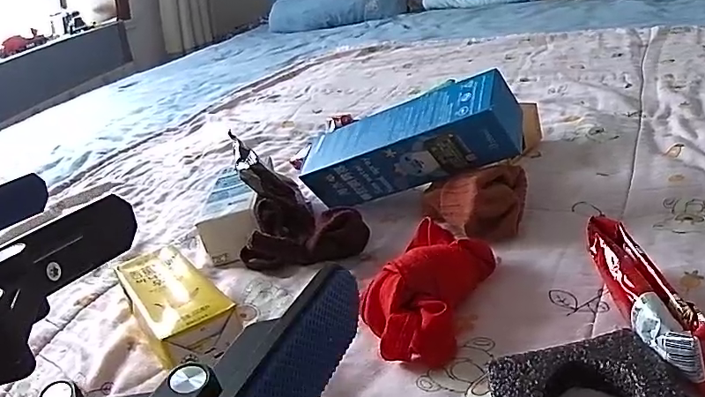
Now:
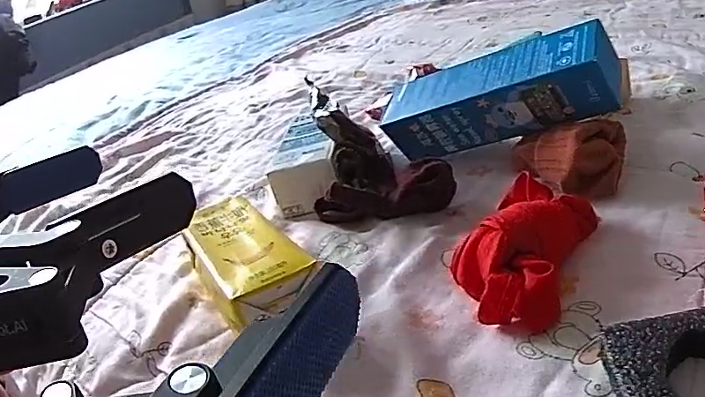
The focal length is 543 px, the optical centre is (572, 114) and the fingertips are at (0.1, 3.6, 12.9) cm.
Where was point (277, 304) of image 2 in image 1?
[202, 344]
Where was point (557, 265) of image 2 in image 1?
[452, 304]
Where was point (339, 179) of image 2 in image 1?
[260, 229]
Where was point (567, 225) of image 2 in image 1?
[464, 267]
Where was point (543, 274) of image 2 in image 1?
[437, 314]
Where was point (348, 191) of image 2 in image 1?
[269, 240]
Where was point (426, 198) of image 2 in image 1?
[339, 244]
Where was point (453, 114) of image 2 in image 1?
[364, 164]
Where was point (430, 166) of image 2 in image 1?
[340, 215]
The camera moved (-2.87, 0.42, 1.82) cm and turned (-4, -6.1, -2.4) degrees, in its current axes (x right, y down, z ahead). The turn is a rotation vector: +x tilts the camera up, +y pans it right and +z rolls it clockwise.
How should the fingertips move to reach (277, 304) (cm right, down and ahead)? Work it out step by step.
Match in image 1: (202, 344)
Lens distortion: too large to triangulate
Estimated depth ≈ 20.8 cm
Right of the camera ≈ -13.3 cm
Down from the camera ≈ 8.6 cm
Offset = (right, down, depth) − fingertips = (-13.3, 8.6, 20.8) − (0.1, 3.6, 12.9) = (-13.4, 5.0, 7.9) cm
Between the fingers? no
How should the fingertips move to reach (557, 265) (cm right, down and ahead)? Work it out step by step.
Match in image 1: (452, 304)
Lens distortion: too large to triangulate
Estimated depth ≈ 26.0 cm
Right of the camera ≈ -0.8 cm
Down from the camera ≈ 7.4 cm
Offset = (right, down, depth) − fingertips = (-0.8, 7.4, 26.0) − (0.1, 3.6, 12.9) = (-0.9, 3.8, 13.1) cm
Between the fingers? no
